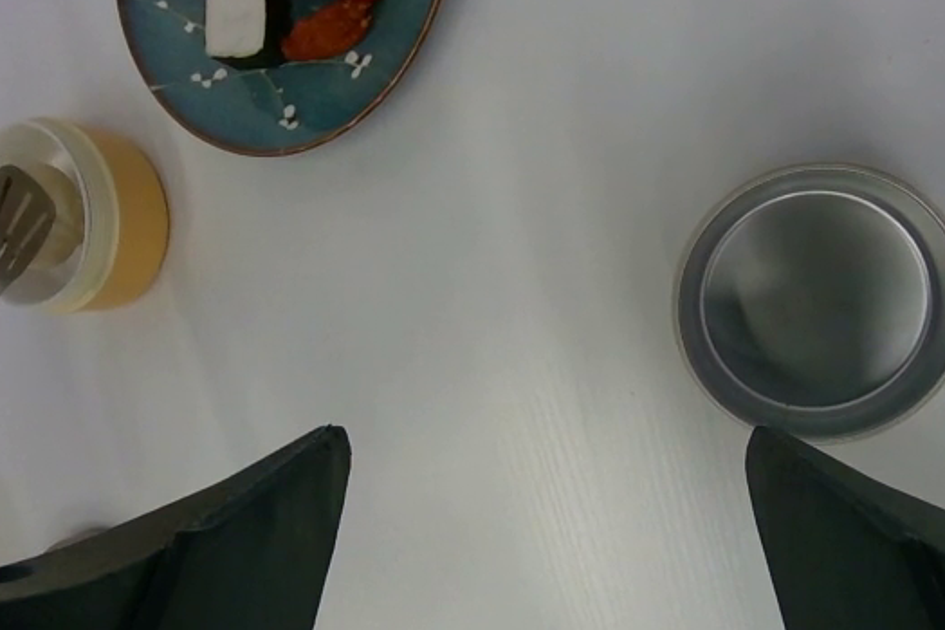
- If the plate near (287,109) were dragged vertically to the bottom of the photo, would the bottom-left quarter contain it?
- Yes.
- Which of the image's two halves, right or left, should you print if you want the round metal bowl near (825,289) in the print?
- Right.
